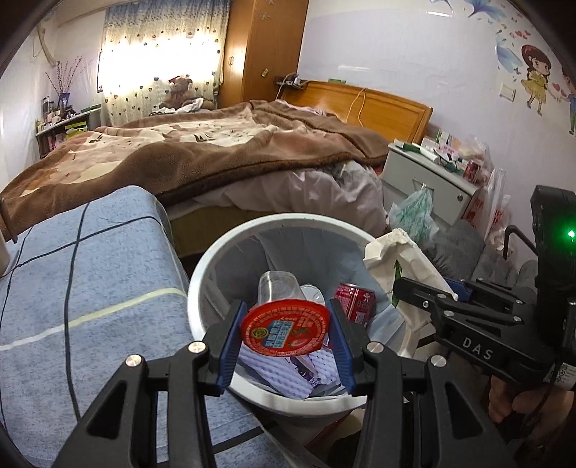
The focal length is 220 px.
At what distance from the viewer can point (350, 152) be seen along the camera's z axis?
83.6 cm

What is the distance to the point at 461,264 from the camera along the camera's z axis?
1.319 ft

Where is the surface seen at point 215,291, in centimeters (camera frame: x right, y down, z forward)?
(-7.8, 4.9, 23.8)

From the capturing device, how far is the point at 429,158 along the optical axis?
0.68m

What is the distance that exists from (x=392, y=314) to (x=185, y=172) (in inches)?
21.21

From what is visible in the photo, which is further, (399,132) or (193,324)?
(399,132)

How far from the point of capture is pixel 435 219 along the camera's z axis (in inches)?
26.95

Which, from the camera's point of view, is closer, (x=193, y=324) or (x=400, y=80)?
(x=193, y=324)

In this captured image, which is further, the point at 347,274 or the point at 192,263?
the point at 192,263

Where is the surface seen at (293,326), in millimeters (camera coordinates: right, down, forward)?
(4, 39, 105)

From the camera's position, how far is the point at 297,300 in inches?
3.94

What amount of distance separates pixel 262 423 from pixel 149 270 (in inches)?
7.58

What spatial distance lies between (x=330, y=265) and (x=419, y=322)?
173 mm

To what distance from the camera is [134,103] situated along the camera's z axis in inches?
63.53

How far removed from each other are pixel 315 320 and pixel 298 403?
0.08 metres

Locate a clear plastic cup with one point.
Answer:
(281, 317)

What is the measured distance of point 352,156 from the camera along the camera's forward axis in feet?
2.52

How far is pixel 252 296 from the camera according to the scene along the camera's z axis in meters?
0.32
